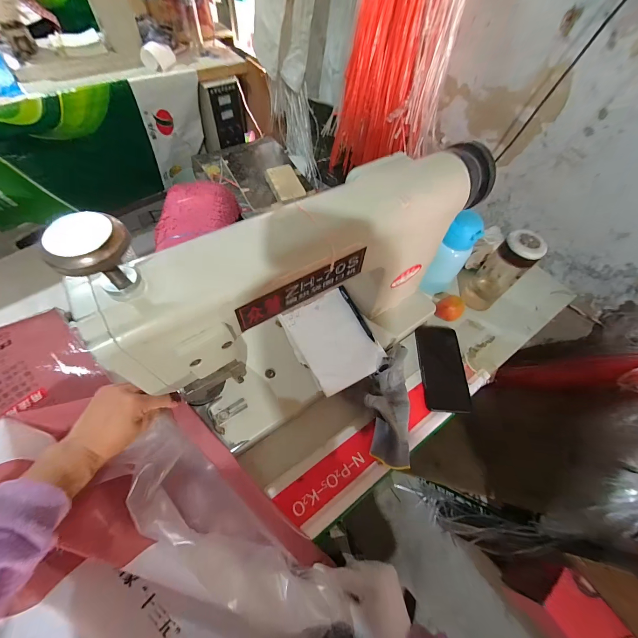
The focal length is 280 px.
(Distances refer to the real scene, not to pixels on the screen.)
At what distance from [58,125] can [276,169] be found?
2.557ft

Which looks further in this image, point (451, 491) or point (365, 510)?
point (365, 510)

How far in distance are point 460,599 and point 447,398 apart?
32.51 inches

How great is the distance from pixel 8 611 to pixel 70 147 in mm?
1430

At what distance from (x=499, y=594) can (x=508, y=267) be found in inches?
42.09

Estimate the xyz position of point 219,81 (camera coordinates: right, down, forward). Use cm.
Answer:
(-42.1, -100.3, 118.9)

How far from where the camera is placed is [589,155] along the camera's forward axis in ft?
1.957

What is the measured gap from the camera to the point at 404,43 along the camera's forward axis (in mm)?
652

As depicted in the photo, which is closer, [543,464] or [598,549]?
[598,549]

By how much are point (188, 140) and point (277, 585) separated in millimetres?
1598

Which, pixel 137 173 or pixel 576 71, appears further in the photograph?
pixel 137 173

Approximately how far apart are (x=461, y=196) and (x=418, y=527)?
1069 mm

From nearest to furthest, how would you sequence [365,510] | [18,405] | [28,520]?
[28,520], [18,405], [365,510]

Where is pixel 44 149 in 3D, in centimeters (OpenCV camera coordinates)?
(-104.2, -64.2, 106.7)

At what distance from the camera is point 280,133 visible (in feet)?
4.455

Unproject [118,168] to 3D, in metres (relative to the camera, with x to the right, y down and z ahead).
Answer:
(-0.904, -0.678, 1.266)

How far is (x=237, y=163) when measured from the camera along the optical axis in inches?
50.45

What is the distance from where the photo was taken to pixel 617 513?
0.474 metres

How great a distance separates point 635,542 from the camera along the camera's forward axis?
0.434 meters

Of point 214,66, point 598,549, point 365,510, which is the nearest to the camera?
point 598,549

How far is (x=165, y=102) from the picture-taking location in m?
1.135

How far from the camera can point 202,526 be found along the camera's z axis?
0.355 metres

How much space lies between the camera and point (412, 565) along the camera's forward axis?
0.917m
